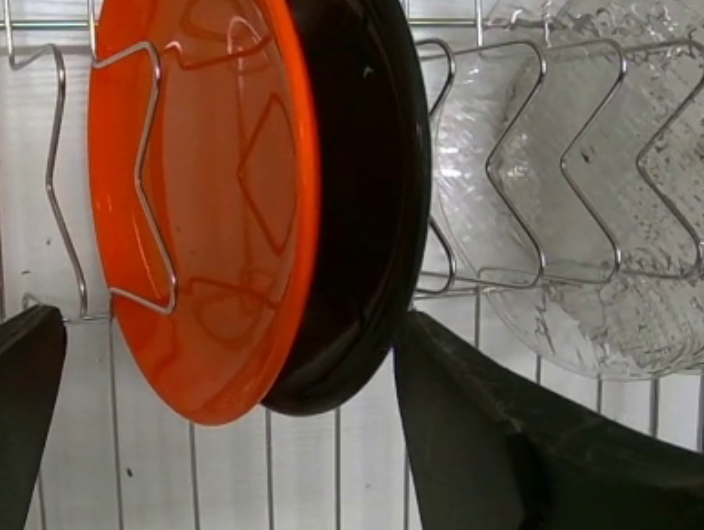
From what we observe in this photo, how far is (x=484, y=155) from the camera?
1.057ft

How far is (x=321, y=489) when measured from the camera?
32.3cm

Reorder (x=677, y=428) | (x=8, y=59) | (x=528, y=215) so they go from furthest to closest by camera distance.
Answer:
(x=677, y=428) > (x=528, y=215) > (x=8, y=59)

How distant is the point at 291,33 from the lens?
0.154 m

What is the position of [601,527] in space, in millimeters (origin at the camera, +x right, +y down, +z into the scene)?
(20, 22, 62)

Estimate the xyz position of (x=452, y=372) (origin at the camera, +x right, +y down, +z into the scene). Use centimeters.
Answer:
(1.4, 1.6, 10.8)

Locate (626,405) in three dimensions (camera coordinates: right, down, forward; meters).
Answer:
(0.131, 0.068, 0.367)

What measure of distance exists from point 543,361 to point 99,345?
20.2 cm

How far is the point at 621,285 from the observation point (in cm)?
28.1

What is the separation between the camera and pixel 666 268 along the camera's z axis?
0.267 metres

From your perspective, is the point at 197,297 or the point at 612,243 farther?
the point at 612,243

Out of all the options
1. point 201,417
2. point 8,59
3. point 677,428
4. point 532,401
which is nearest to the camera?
point 532,401

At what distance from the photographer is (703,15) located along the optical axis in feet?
0.806

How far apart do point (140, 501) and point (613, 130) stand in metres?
0.242

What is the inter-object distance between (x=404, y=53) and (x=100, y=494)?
8.92 inches

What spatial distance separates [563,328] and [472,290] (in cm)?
4.1

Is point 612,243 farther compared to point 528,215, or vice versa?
point 528,215

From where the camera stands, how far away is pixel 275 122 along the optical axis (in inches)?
6.54

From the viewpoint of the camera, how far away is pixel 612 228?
11.23 inches

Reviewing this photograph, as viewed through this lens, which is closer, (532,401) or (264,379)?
(532,401)

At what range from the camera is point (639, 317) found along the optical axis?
27.2 centimetres

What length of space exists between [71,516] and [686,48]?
0.962 ft

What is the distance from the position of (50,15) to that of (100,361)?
5.48 inches
